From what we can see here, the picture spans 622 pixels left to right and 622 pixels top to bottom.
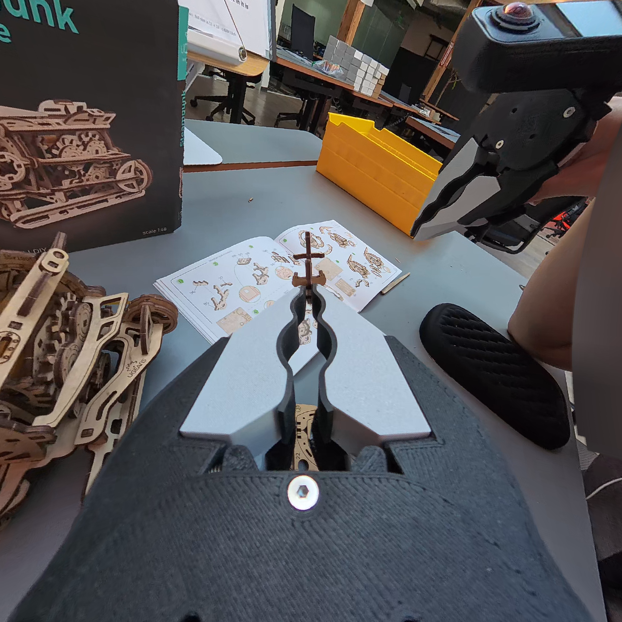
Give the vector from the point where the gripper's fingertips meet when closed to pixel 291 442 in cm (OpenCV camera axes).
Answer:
(-1.3, 10.5, 2.7)

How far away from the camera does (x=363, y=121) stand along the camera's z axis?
1.952ft

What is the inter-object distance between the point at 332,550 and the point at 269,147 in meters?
0.638

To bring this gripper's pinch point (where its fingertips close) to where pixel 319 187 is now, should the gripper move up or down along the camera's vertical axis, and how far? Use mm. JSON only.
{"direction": "up", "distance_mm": 225}

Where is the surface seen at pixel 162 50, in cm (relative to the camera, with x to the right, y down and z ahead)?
(-9.6, -16.7, 16.8)

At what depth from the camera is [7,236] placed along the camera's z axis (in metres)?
0.177

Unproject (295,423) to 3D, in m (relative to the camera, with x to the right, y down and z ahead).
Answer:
(-0.011, 0.080, 0.187)

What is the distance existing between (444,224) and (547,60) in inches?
5.05

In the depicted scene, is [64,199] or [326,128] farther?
[326,128]

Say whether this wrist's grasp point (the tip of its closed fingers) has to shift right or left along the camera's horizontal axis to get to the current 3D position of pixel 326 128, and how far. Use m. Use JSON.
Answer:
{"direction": "right", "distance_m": 0.031}

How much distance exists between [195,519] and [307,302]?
0.105 m

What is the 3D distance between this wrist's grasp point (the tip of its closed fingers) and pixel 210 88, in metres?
4.446

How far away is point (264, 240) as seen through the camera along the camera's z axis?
11.83 inches

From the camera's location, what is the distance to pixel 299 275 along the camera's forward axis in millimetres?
281

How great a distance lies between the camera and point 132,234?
242mm

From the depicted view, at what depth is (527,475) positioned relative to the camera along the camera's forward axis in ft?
0.776

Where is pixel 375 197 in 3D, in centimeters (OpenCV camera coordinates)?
(12.6, -22.3, 51.0)

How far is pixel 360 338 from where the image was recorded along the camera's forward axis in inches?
3.73

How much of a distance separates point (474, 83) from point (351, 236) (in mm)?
270

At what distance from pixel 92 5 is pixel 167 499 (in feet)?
0.755

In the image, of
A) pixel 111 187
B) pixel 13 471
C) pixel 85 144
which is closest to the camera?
pixel 13 471

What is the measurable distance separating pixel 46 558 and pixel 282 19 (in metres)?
6.345

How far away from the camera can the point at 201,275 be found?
241 mm

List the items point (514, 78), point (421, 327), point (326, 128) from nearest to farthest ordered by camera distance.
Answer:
point (514, 78) < point (421, 327) < point (326, 128)

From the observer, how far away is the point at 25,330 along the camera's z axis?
9.9 cm

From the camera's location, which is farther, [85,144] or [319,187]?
[319,187]

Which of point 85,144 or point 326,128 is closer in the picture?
point 85,144
